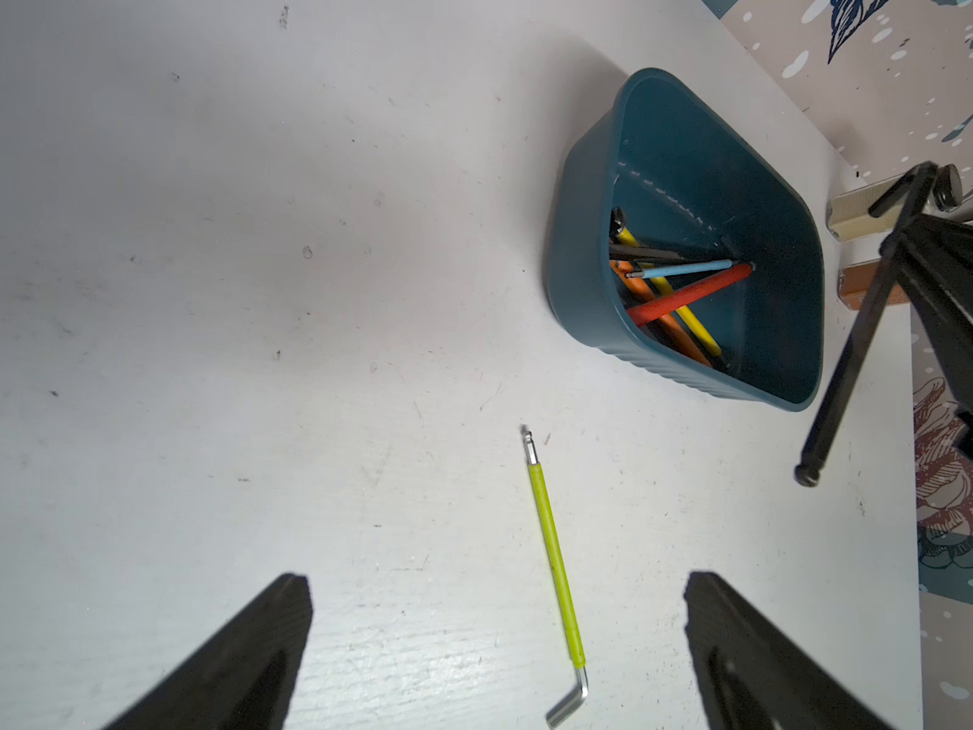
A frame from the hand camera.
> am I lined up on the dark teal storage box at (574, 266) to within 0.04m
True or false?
false
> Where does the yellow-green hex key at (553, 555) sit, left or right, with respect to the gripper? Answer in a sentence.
With respect to the fingers, the yellow-green hex key at (553, 555) is located on the right.
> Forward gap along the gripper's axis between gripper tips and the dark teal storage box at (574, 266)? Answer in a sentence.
The axial distance from the jaws to the dark teal storage box at (574, 266) is 0.169m.
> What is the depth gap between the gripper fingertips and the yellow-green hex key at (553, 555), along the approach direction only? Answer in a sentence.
The approach-axis offset between the TCP and the yellow-green hex key at (553, 555) is 0.112m.
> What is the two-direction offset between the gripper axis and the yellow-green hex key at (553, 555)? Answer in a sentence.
The in-plane displacement from the gripper axis to the yellow-green hex key at (553, 555) amounts to 0.034m right and 0.129m down.
